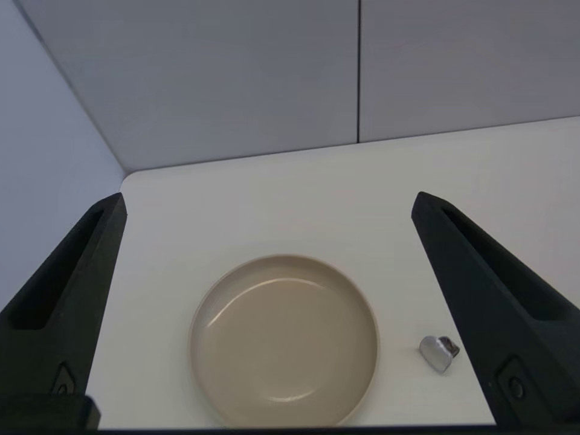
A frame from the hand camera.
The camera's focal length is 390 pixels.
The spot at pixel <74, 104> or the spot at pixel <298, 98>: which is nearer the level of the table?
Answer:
spot at pixel <298, 98>
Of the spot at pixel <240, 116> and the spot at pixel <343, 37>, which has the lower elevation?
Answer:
spot at pixel <240, 116>
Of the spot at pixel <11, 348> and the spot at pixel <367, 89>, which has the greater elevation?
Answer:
spot at pixel <11, 348>
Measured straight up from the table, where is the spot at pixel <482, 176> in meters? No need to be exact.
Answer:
0.00
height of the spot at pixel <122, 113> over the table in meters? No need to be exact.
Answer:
0.12
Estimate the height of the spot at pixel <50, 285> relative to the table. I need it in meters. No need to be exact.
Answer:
0.38
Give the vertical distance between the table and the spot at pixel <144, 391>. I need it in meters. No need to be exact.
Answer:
0.00
